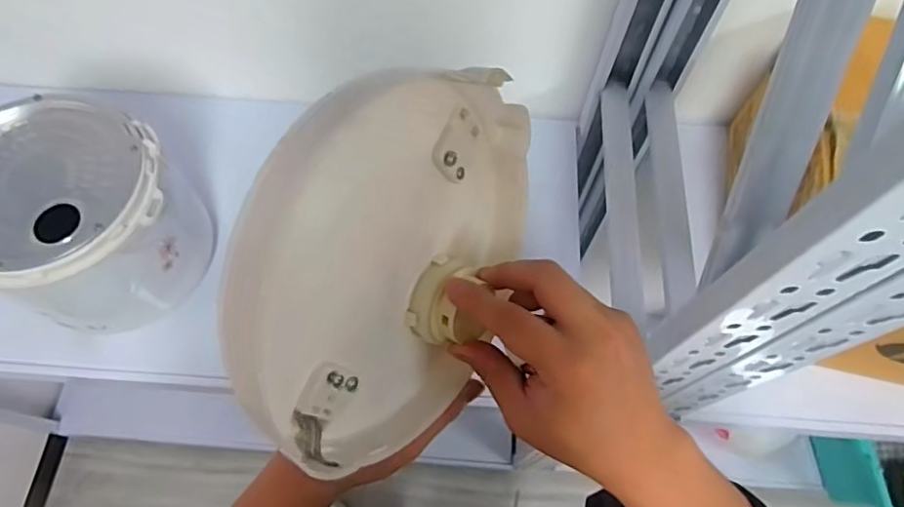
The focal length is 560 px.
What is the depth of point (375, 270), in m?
0.289
